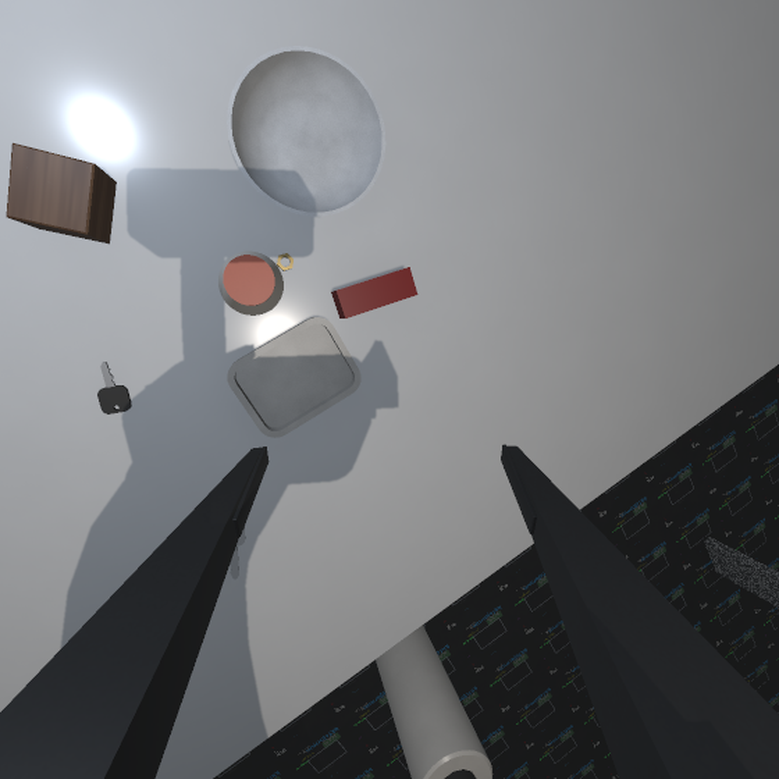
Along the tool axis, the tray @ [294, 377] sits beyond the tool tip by 10 inches.
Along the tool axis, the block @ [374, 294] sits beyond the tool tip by 10 inches.
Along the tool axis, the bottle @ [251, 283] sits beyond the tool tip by 6 inches.
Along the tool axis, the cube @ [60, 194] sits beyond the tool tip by 8 inches.
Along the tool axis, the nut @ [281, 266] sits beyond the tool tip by 11 inches.
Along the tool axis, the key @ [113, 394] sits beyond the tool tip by 8 inches.
